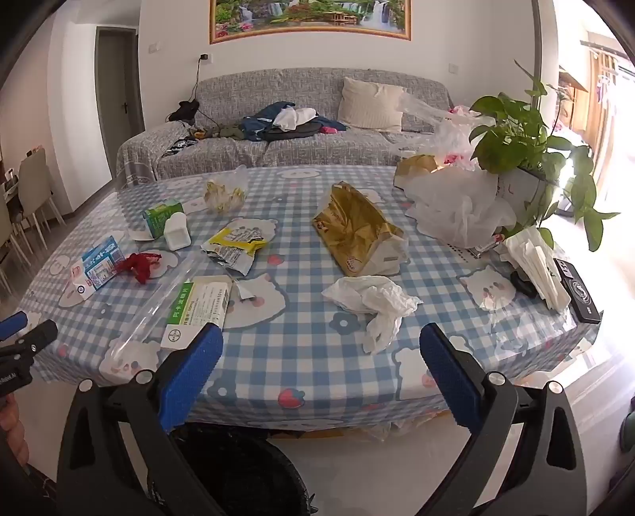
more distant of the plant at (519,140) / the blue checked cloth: plant
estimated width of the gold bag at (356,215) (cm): 8.9
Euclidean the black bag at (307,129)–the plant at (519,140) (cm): 111.8
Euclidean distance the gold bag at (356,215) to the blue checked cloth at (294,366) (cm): 23.0
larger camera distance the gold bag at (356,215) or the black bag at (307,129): black bag
